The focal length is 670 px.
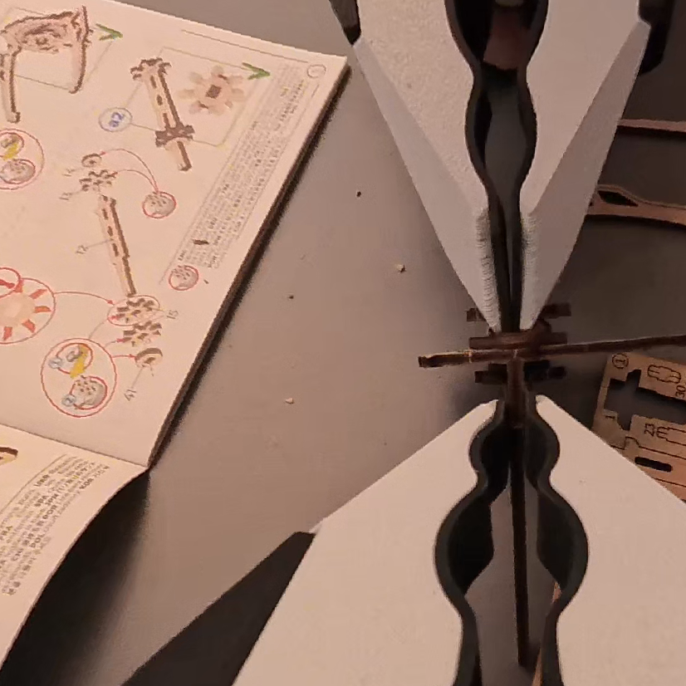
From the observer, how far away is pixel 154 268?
0.747ft

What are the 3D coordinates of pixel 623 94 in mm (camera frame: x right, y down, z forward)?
(58, -50, 138)

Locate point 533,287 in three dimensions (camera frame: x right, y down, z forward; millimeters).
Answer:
(41, -12, 142)

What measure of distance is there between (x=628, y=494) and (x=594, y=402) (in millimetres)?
94

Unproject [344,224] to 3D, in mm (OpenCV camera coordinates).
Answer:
(4, -35, 227)

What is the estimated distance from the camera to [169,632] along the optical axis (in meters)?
0.17

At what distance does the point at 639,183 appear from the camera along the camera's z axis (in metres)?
0.21

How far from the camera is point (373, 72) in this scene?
0.15 metres

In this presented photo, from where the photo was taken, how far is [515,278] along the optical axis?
14.5 centimetres

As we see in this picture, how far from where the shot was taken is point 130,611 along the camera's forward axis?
0.18 metres

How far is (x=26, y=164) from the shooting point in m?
0.26

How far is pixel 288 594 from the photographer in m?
0.09

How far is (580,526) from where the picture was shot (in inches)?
3.45
